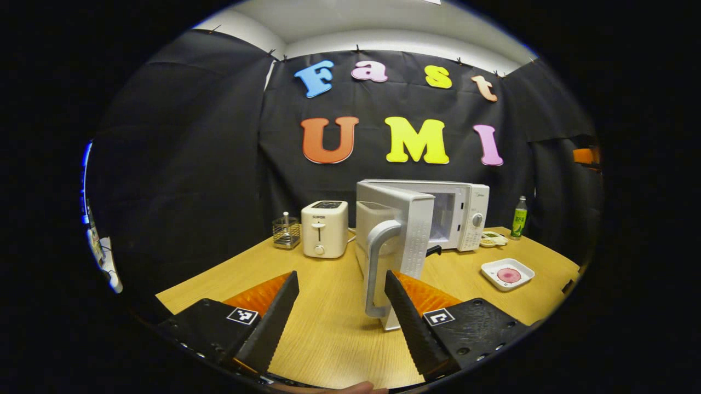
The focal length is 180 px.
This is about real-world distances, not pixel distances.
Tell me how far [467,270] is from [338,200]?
0.658m

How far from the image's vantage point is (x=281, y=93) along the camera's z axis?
82.1 cm

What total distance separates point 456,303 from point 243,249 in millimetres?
919

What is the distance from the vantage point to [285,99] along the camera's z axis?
2.706 ft

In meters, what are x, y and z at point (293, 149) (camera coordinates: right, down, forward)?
(-0.285, -0.301, 0.845)

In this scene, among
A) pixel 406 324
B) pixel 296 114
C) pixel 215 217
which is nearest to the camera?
pixel 406 324

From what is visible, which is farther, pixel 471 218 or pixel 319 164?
pixel 319 164

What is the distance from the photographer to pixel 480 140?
720 millimetres

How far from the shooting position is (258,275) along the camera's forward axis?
34.1cm

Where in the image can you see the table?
(328, 328)

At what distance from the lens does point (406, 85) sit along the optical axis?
2.532ft

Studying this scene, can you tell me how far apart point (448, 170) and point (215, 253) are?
1.228 meters

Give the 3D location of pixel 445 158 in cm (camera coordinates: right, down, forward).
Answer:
(50.3, -24.2, 78.8)

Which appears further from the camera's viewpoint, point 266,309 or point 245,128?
point 245,128

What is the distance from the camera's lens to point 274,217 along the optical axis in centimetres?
89.1

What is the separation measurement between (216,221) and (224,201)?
114 mm

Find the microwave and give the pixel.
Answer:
[460, 213]

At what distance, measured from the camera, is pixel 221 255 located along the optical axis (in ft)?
2.051

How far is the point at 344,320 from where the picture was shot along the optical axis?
8.82 inches
